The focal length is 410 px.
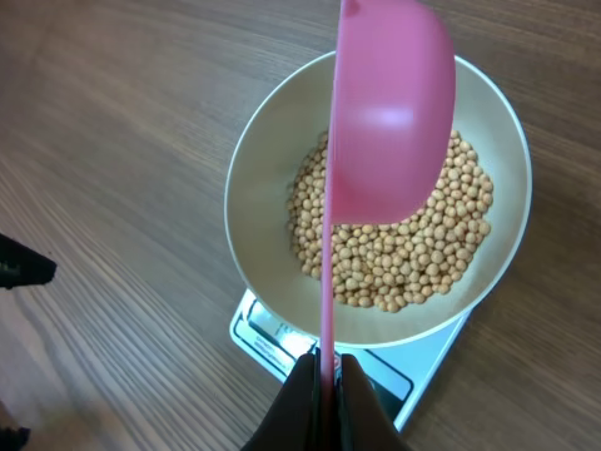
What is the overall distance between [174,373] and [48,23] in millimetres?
497

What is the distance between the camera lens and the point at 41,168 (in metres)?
0.507

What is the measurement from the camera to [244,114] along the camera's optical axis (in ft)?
1.268

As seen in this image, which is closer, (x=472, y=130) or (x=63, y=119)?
(x=472, y=130)

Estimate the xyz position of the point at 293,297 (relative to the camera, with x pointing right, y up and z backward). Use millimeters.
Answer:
(-4, -43, -245)

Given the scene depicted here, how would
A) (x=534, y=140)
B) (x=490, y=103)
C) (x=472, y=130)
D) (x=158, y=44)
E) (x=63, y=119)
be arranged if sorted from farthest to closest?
(x=63, y=119)
(x=158, y=44)
(x=534, y=140)
(x=472, y=130)
(x=490, y=103)

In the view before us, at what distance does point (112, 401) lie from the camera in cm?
39.5

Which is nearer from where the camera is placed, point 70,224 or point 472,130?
point 472,130

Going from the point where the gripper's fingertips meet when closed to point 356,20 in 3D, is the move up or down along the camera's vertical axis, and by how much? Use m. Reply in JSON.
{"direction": "up", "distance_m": 0.091}

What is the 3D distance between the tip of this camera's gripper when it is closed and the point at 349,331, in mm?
129

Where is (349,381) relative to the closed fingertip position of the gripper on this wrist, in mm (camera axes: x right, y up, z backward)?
(3, 5, 18)

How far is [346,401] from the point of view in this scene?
0.069 meters

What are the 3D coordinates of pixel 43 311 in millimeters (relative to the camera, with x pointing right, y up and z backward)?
(-279, -93, -459)

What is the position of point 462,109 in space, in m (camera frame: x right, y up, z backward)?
(0.093, 0.066, -0.225)

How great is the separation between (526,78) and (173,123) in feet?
1.072

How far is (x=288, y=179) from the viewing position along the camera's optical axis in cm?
28.8

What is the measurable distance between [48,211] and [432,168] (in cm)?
49.5

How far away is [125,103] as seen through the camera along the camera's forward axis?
1.519ft

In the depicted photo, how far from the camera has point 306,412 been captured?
6.6cm

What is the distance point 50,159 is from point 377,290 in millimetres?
441

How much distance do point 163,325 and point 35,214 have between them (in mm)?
238

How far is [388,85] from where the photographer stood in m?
0.106

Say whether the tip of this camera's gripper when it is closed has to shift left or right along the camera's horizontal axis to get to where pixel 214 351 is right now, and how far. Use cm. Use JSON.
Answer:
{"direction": "left", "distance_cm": 7.9}

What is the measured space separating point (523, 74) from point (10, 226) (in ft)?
1.875

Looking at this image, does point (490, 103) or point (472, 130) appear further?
point (472, 130)

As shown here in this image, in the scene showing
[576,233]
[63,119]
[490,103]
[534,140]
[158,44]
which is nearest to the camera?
[490,103]

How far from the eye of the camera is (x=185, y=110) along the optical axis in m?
0.421
